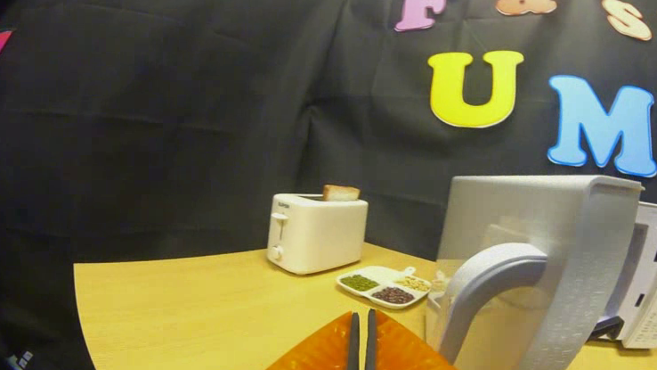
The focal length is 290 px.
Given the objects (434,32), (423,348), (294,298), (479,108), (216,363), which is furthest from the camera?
(434,32)

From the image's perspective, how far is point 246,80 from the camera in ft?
2.938

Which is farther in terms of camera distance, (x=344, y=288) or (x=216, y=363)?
(x=344, y=288)

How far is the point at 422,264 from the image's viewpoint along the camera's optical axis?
633 millimetres

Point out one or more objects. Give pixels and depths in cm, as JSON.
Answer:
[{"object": "tabletop", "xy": [184, 312], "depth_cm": 32.1}]

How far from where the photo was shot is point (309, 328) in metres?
0.319

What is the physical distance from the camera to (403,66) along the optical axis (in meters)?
0.875

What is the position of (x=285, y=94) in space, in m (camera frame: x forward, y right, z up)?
(0.987, -0.161, 0.364)

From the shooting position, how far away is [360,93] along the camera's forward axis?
954 millimetres

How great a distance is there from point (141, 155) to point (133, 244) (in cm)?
29.9

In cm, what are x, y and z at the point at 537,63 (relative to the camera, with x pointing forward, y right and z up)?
(59.8, 56.5, 40.8)

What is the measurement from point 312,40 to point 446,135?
0.691 metres

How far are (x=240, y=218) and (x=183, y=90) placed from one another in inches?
19.84

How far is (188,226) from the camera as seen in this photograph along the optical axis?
2.712ft

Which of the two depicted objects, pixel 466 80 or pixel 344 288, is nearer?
pixel 344 288

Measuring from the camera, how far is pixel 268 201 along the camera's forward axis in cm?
98.6

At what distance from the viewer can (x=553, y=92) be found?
0.566 m

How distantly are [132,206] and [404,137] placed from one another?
84.6 centimetres
